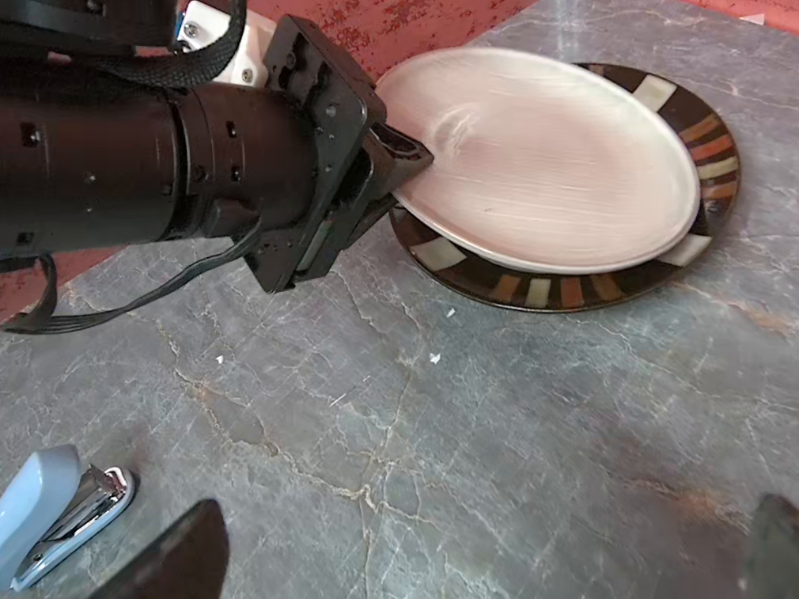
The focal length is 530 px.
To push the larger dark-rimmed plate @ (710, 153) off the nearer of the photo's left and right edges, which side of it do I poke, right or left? left
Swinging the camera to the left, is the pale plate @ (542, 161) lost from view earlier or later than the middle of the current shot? earlier
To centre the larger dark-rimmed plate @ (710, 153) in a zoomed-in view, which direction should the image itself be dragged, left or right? left
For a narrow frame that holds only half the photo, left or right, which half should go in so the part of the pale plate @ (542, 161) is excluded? left
